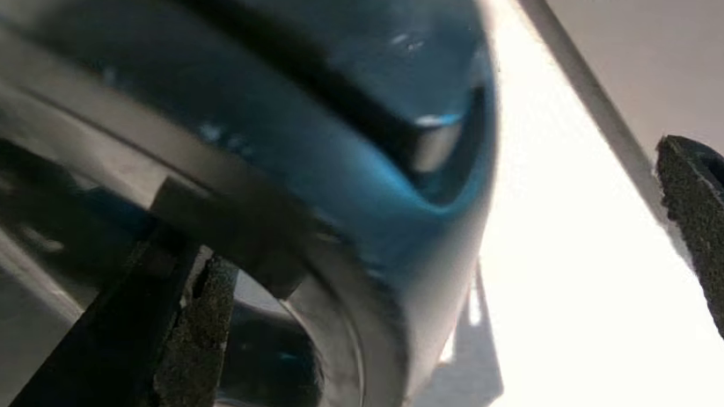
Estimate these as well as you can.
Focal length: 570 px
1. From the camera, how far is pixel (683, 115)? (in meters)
0.248 m from the camera.
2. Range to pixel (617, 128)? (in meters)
The depth is 0.286 m.
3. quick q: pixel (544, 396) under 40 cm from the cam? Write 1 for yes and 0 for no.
1
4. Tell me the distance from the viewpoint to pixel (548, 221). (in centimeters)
25.4 cm from the camera.
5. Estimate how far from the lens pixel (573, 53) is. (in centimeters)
The depth is 30.4 cm.
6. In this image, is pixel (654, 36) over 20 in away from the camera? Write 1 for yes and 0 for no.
0
